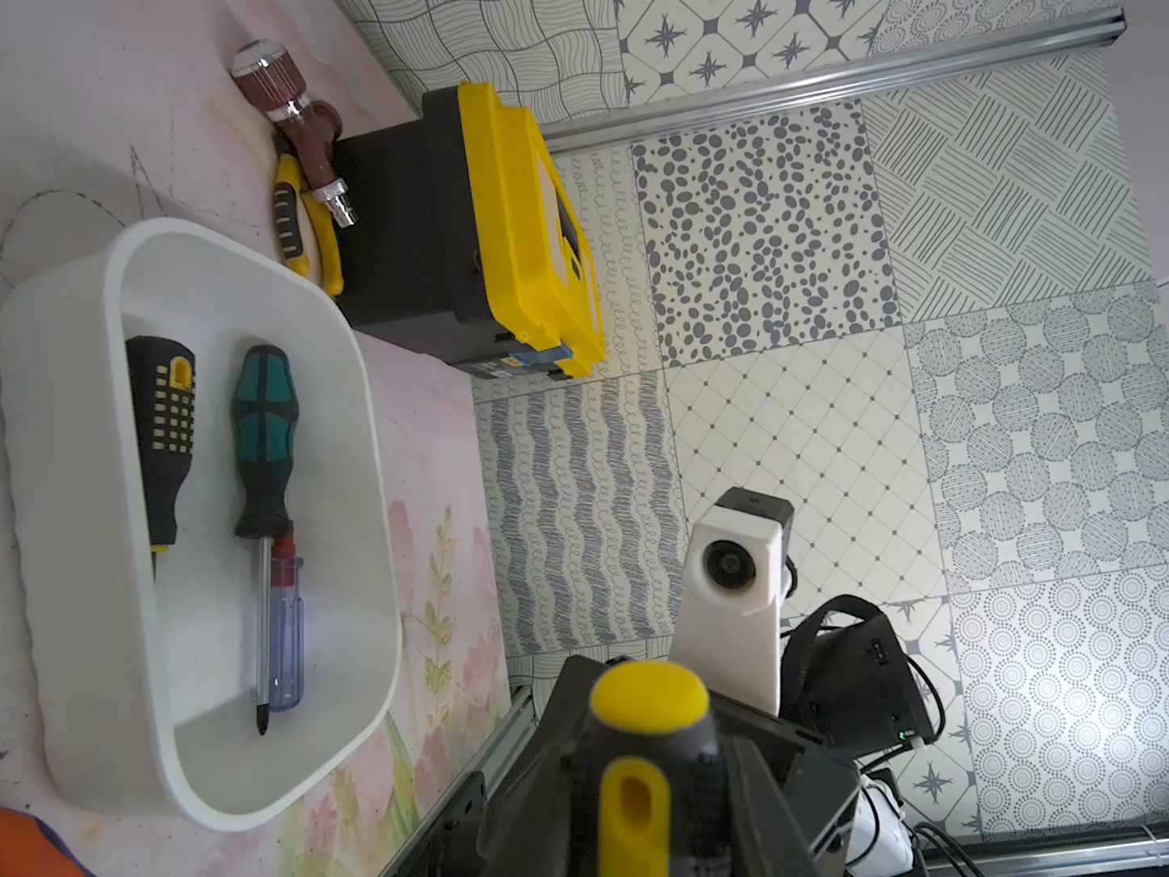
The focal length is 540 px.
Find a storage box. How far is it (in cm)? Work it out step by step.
Location: (78, 516)
Edge pixels: (162, 218), (241, 831)
Span in the image = √((241 − 162)² + (831 − 218)²) = 618 px
Physical span ≈ 23.5 cm
Distance from the camera = focal length × physical span ÷ span in the image = 540 × 23.5 ÷ 618 = 20.5 cm
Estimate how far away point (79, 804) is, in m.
0.216
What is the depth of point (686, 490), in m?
0.775
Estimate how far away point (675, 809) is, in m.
0.072
